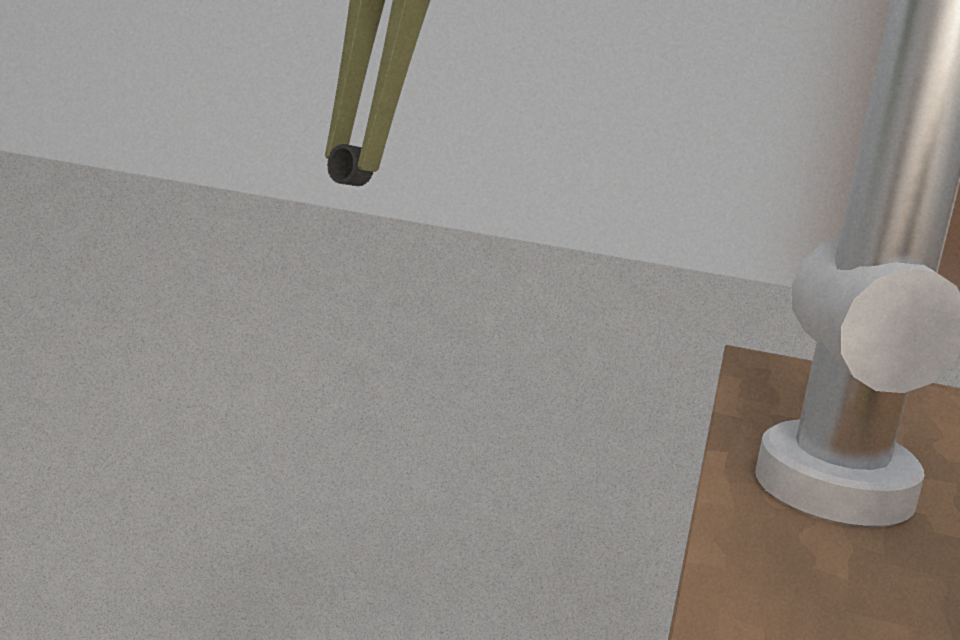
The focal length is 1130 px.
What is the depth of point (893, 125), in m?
0.736
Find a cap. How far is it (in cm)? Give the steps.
Location: (347, 166)
Edge pixels: (347, 184), (353, 146)
Size in the image = √((353 − 347)² + (184 − 146)²) = 38 px
Physical size ≈ 2.5 cm
Distance from the camera = focal length × physical size / size in the image = 1130 × 2.5 / 38 = 74.3 cm
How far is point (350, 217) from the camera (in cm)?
507.0
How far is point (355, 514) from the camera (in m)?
2.480
